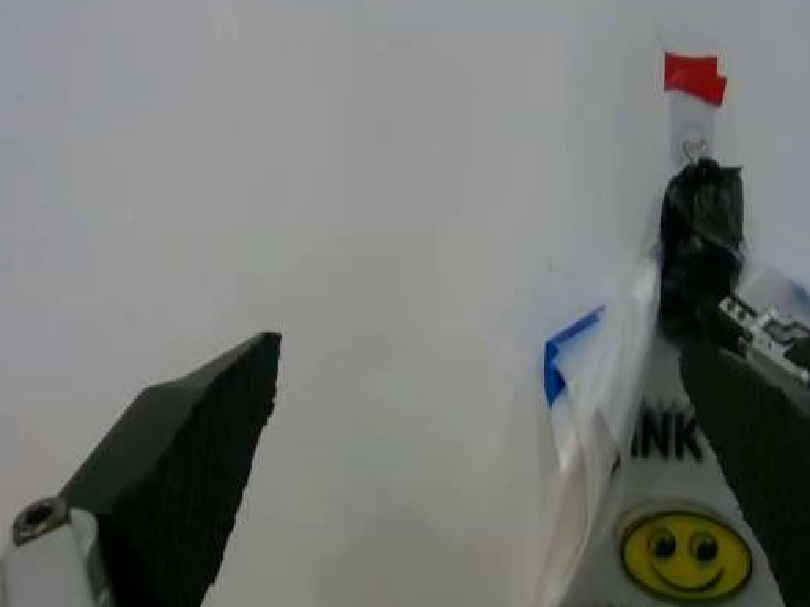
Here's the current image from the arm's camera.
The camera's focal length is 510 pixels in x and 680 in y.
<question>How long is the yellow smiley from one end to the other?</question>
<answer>approx. 109 millimeters</answer>
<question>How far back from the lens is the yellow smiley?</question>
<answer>approx. 459 millimeters</answer>
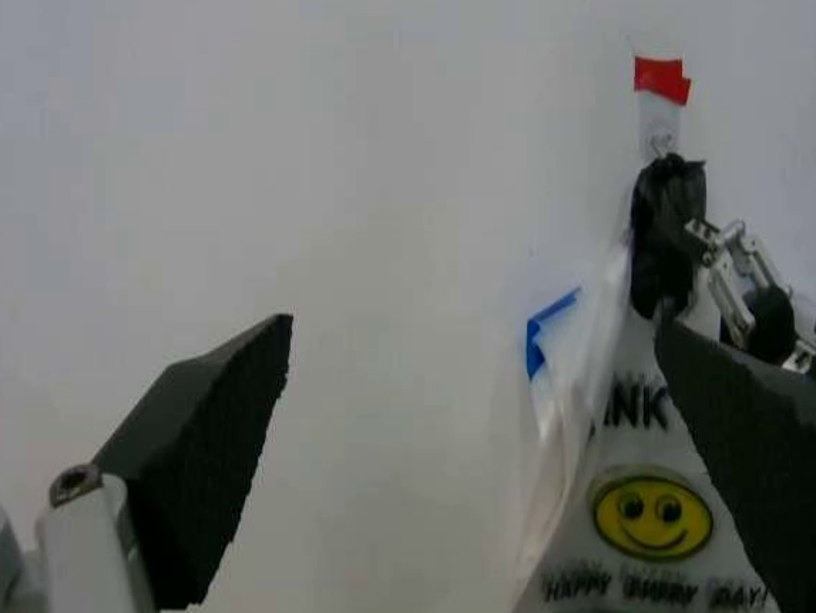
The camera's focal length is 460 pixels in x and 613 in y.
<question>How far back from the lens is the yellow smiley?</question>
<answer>approx. 457 millimeters</answer>
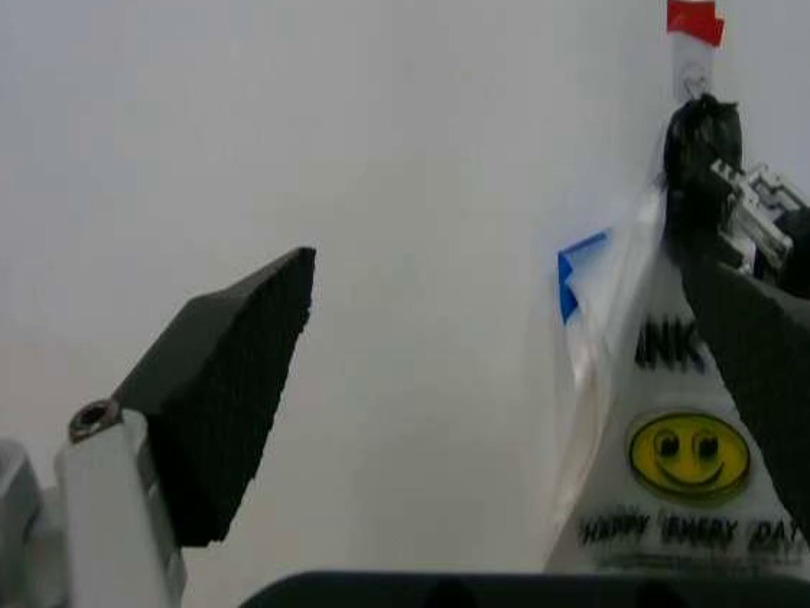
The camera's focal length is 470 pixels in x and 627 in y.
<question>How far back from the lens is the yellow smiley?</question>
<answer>approx. 462 millimeters</answer>
